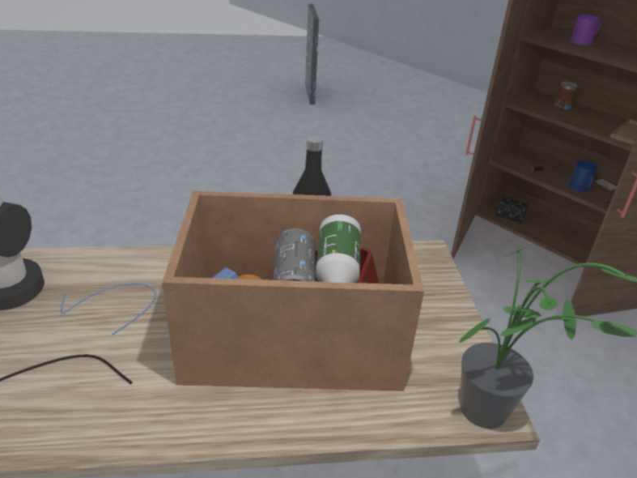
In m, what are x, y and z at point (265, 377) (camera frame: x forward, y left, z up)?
(0.947, 0.086, -0.228)

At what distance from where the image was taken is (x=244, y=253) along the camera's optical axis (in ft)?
3.631

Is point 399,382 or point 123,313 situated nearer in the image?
point 399,382

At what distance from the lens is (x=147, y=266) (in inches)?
47.56

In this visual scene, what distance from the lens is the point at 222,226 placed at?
1070 millimetres

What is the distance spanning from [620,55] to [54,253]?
6.975ft

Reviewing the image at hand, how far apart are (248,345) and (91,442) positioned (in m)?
0.270

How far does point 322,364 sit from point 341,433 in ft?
0.354

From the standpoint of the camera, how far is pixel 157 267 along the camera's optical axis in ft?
3.954

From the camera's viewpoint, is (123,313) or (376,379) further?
(123,313)

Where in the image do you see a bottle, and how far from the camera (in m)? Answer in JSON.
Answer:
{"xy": [338, 250], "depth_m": 0.903}

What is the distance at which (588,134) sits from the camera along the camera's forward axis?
233.5 cm

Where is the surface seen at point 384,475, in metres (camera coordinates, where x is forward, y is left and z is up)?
(1.685, -0.194, -0.693)

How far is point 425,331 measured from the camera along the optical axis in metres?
1.088

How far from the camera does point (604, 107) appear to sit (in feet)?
8.219

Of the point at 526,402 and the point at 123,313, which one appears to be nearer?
the point at 123,313

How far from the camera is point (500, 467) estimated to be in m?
1.728

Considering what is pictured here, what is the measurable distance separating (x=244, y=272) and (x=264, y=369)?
25.3 cm

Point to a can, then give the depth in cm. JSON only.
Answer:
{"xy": [295, 256], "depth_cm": 91.0}
